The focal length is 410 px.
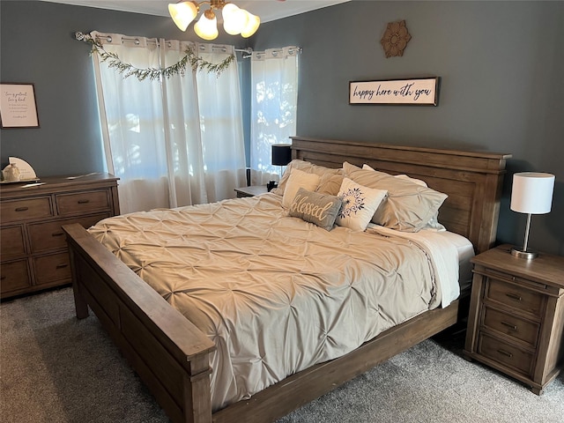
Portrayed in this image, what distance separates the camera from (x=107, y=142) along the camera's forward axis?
13.4 ft

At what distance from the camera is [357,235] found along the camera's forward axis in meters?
2.71

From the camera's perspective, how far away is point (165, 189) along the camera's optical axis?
15.1ft

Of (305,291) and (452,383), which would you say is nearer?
(305,291)

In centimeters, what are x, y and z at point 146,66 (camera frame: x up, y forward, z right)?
(150, 425, -140)

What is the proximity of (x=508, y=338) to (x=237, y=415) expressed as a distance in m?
1.70

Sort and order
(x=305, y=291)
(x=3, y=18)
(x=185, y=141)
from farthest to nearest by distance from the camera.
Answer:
1. (x=185, y=141)
2. (x=3, y=18)
3. (x=305, y=291)

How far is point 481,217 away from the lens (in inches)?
108

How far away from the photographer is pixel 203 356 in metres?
1.45

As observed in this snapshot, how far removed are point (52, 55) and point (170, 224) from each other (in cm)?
215

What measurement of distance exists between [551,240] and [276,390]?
6.57 feet

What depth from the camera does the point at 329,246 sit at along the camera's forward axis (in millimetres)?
2488

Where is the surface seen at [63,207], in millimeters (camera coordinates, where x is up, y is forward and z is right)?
(34, 3545, -1891)

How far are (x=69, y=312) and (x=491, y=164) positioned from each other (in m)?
3.27

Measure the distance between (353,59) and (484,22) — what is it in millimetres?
1155

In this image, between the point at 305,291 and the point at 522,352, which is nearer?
the point at 305,291

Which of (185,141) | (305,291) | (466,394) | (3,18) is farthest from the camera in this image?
(185,141)

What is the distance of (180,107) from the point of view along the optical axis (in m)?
4.49

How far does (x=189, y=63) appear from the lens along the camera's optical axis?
14.7ft

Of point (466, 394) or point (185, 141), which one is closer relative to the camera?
point (466, 394)

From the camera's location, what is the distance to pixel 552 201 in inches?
100

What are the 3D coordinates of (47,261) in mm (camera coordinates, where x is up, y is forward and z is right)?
(-429, 3537, -2023)

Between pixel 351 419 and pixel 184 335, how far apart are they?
3.67 ft
